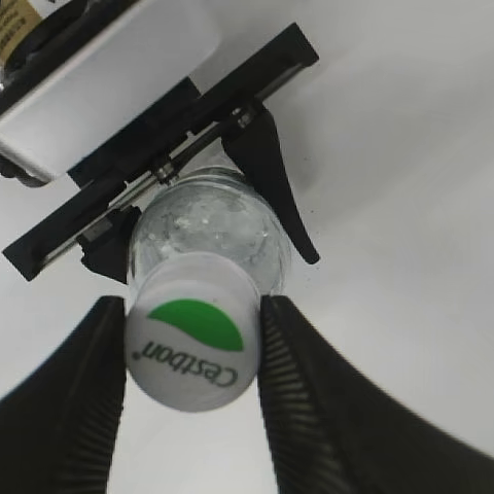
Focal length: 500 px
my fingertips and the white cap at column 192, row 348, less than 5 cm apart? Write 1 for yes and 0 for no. 1
